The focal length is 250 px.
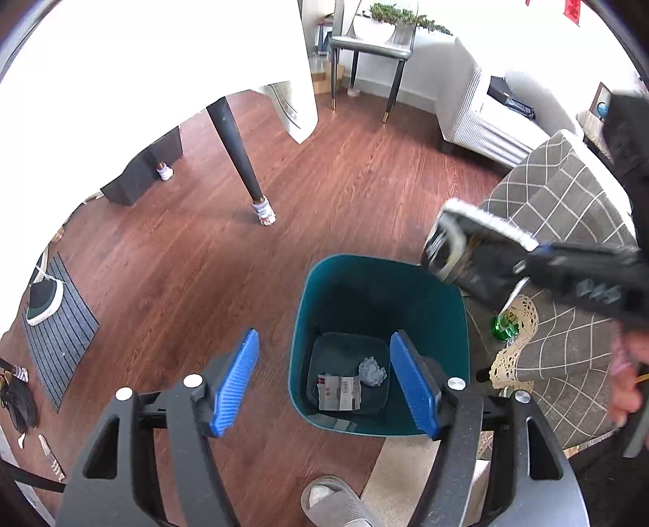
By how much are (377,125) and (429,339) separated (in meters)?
1.13

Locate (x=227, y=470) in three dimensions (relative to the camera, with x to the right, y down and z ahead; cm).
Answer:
(-20.4, 43.5, 37.6)

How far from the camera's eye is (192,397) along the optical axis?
0.07m

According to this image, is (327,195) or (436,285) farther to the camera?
(327,195)

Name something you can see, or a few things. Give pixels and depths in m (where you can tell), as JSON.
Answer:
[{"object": "flat carton", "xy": [338, 393], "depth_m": 0.463}, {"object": "teal bin", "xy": [308, 308]}]

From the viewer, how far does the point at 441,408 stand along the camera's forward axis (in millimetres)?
68

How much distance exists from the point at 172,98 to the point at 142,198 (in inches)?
30.92

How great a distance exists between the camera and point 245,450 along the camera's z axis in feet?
1.33

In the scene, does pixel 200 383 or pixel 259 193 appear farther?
pixel 259 193

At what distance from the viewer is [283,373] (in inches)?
20.00

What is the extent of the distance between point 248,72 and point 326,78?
138.5cm

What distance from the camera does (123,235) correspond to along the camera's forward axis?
26.18 inches

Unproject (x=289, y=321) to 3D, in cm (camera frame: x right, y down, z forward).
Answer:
(-7.6, 12.4, 57.2)

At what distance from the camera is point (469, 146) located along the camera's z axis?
89.6 cm

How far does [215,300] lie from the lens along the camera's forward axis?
0.58m

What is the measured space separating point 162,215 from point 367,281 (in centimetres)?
73.5

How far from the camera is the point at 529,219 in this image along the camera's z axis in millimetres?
218

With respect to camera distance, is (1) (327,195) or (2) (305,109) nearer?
(2) (305,109)
